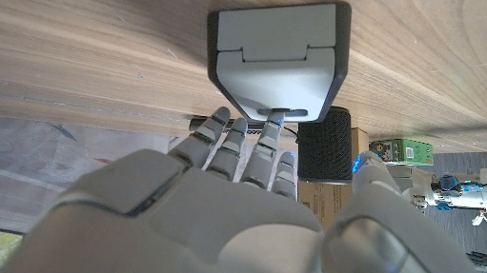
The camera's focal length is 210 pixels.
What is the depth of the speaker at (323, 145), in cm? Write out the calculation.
Physical size ≈ 7.4 cm
Opposite edges: (298, 145), (351, 145)
Size in the image = 351 - 298 = 53 px
Depth = focal length × physical size / size in the image = 210 × 7.4 / 53 = 29.3 cm
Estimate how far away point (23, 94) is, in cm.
31.6
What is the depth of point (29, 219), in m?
0.49
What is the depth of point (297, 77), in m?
0.12
